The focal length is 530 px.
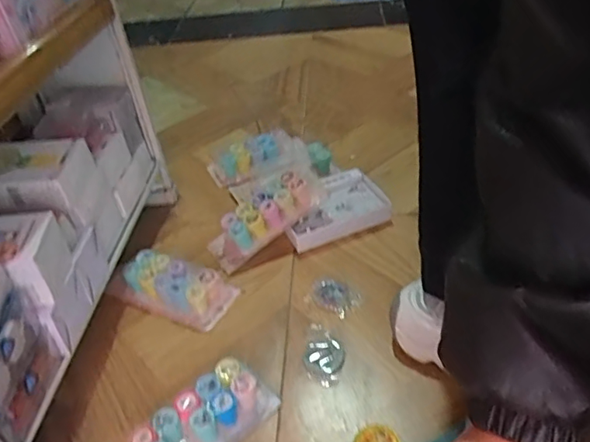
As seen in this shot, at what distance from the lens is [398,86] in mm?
1099

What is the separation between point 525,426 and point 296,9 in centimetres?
143.3

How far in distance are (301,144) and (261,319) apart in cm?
37.0

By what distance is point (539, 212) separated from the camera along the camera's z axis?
0.317 metres

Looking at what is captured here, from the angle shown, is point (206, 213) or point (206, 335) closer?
point (206, 335)

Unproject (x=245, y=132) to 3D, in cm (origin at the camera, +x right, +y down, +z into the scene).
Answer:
(-9.4, -17.0, 102.0)

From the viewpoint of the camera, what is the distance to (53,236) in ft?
1.732

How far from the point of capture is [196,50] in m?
1.405

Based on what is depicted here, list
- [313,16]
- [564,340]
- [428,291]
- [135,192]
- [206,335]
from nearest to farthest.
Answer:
[564,340] < [428,291] < [206,335] < [135,192] < [313,16]

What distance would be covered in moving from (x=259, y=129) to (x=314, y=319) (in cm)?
48.4

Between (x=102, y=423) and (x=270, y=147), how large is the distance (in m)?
0.507

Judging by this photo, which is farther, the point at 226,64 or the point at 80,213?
the point at 226,64

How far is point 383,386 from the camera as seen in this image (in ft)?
1.884

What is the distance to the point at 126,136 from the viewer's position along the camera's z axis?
0.746 metres

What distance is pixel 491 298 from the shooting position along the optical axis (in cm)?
32.0

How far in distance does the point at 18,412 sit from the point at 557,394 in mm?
435

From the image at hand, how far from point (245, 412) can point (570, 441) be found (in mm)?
333

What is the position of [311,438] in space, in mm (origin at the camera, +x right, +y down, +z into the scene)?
(17, 218, 537)

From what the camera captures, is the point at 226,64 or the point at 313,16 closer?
the point at 226,64

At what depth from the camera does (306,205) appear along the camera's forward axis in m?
0.754

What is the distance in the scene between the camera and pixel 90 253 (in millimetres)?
601

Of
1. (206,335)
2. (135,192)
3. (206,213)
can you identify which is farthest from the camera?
(206,213)

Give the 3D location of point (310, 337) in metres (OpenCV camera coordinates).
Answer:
(0.018, 0.140, 0.640)
